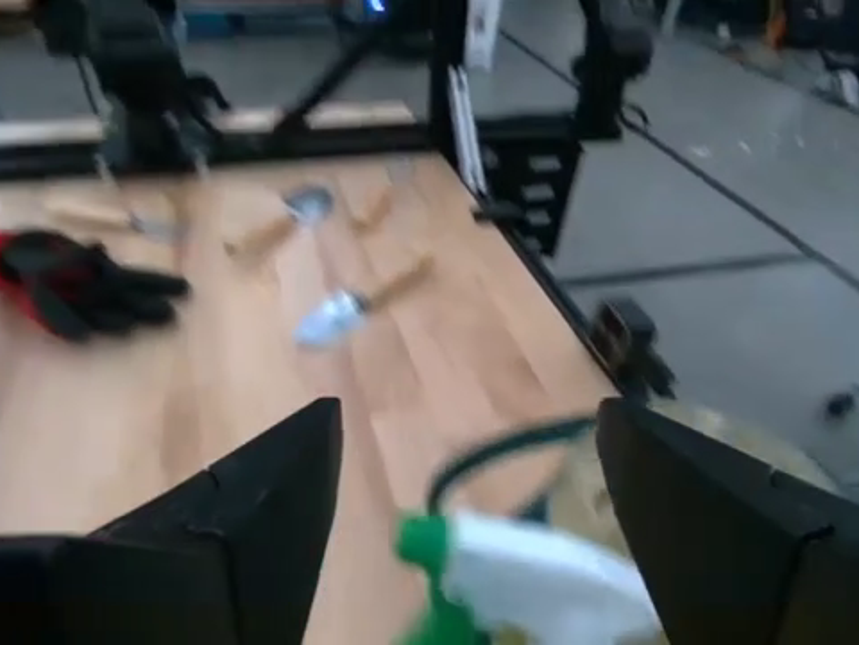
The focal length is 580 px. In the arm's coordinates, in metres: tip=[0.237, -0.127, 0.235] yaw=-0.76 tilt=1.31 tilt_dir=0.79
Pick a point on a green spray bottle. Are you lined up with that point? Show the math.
Green spray bottle: at (516, 574)
Going straight down, the gripper lands: below the picture
Offset right in the picture ≈ 0.020 m
Offset up in the picture ≈ 0.008 m
Picture right, in the arm's axes = (cos(yaw), sin(yaw)) = (cos(-0.76), sin(-0.76)) = (0.725, -0.689)
Picture up, in the arm's axes = (-sin(yaw), cos(yaw)) = (0.689, 0.725)
Move = offset right × picture right + offset up × picture up = 0.020 × (0.725, -0.689) + 0.008 × (0.689, 0.725) = (0.020, -0.008) m
Goal = tip + move = (0.237, -0.127) + (0.020, -0.008) = (0.257, -0.135) m
Distance to move = √(0.020² + (-0.008)²) = 0.022 m
Lined up (within 0.02 m)? 0.022 ≥ 0.02, so no
